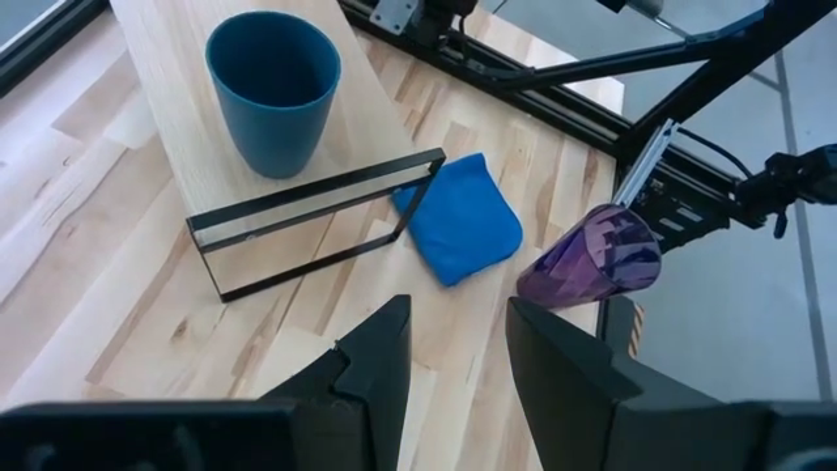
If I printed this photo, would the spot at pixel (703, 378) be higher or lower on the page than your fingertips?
Lower.

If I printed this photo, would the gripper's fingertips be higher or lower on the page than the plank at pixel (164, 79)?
Lower.

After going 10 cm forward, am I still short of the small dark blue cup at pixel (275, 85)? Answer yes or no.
Yes.

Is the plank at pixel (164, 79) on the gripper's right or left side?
Left.

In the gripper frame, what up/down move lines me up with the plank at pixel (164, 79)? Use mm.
Up 62 mm.

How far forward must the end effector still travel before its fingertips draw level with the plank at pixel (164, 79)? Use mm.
Around 272 mm.

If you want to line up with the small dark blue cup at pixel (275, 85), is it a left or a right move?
Left.

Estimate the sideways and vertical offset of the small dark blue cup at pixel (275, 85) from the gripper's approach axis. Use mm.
Left 119 mm, up 56 mm.

